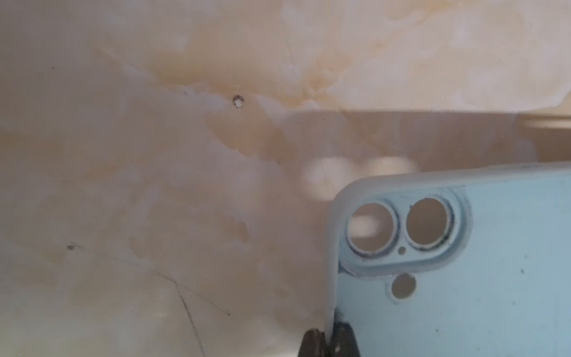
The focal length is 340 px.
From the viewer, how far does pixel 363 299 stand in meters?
0.100

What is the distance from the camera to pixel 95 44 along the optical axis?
10.4 centimetres

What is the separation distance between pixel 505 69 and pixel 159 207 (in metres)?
0.124

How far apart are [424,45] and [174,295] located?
0.371 feet

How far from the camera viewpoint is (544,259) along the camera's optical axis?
102 millimetres

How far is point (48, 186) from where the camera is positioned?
0.110m

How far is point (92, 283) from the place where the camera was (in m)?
0.115

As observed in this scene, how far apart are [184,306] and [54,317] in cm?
3.9

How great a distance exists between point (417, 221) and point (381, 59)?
50 millimetres

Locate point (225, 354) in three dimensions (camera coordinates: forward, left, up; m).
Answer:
(0.121, 0.019, -0.055)

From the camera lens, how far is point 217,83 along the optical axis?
0.106m

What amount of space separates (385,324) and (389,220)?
2.9cm

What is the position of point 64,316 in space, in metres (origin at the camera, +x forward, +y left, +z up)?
(0.117, 0.068, -0.040)

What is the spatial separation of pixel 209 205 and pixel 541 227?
107mm

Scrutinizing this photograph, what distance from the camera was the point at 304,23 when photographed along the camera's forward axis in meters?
0.104

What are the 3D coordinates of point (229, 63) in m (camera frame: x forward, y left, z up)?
(0.105, 0.017, 0.034)

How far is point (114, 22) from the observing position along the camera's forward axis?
10.3 cm

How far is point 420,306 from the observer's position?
4.01 inches
